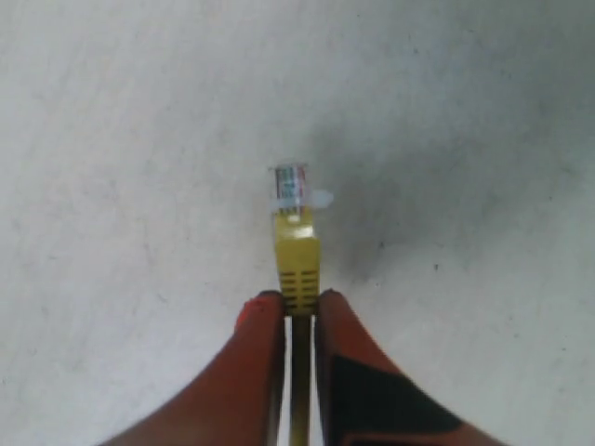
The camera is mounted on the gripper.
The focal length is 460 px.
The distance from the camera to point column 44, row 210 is 0.150 meters.
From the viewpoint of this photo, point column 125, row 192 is 0.149 meters away.
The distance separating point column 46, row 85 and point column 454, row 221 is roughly 0.138 meters.
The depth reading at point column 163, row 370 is 0.149 meters.
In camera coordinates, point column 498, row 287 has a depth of 0.146 meters.
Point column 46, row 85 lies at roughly 0.150 meters from the camera.
